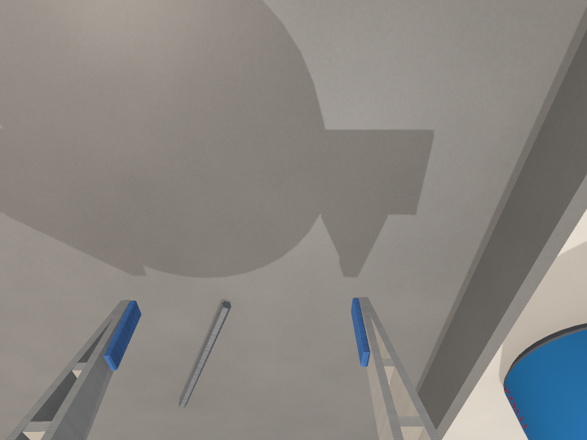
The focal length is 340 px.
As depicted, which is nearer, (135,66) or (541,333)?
(135,66)

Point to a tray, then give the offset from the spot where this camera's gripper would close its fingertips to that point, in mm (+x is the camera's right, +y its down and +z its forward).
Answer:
[280,199], offset (11, -33, -8)

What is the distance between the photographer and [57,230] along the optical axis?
0.350 feet

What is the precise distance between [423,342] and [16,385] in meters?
0.183

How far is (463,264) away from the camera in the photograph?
0.113 meters

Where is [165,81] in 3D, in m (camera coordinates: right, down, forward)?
(-0.030, -0.033, 0.081)

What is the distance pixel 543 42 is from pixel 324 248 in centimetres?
7.4

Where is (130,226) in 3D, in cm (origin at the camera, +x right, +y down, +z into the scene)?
(-5.0, 0.2, 10.5)

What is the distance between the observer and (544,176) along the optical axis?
3.33 inches

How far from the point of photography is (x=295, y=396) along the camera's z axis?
0.527 feet

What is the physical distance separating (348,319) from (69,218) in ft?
0.326

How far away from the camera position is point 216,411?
0.557ft

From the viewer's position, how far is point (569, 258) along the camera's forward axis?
11.5cm

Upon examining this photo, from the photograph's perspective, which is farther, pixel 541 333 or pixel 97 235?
pixel 541 333

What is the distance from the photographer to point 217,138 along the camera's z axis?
0.089 m

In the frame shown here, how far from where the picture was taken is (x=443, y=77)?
0.262 feet

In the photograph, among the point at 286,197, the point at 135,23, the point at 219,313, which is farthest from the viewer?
the point at 219,313

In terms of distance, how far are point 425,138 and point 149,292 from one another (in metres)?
0.103
